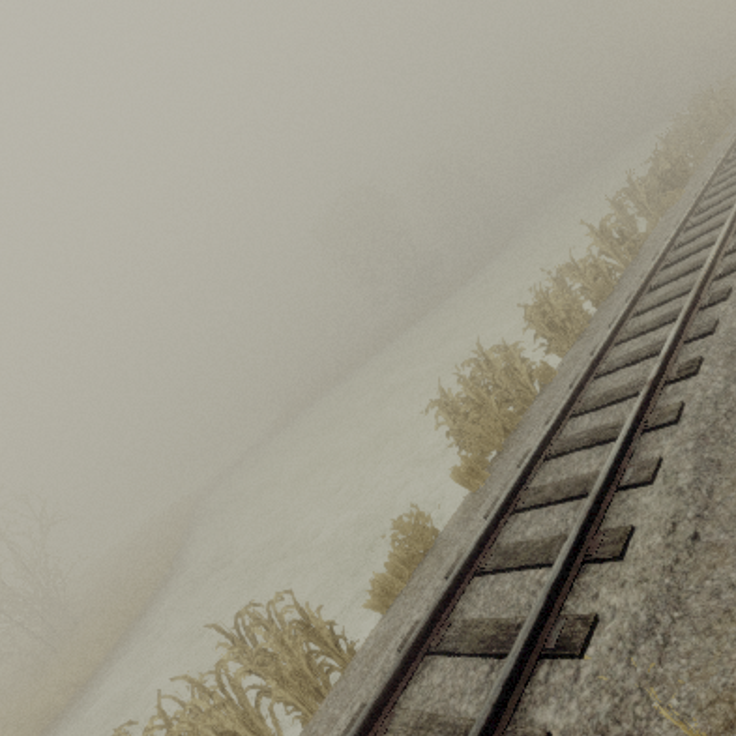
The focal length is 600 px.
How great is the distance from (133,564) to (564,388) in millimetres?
27450

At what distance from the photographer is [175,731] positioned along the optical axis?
6.97 m

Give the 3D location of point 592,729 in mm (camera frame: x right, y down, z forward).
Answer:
(1529, 2439, 3906)

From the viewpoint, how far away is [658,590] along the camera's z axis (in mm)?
4533

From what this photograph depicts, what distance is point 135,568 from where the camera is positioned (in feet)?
98.2

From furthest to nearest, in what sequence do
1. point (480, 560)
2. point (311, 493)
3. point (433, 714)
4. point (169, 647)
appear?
point (311, 493) → point (169, 647) → point (480, 560) → point (433, 714)

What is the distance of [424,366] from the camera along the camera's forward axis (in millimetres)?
28096

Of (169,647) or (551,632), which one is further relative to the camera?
(169,647)

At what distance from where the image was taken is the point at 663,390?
709cm

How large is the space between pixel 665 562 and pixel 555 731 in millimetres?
1614

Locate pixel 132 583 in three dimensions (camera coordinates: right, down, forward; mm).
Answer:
(-8898, 8332, 24921)

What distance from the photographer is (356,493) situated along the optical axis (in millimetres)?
16876

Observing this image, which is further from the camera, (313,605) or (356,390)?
(356,390)

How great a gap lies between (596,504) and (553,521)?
0.74 m

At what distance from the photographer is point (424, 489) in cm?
1330

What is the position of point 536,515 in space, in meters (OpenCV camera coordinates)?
(1.98, 1.72, 6.76)

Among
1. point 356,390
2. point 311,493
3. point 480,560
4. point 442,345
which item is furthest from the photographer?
point 356,390

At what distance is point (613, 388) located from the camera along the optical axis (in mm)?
8080

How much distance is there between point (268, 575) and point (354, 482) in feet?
11.9

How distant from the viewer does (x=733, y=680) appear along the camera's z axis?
356cm

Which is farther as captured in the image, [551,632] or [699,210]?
[699,210]
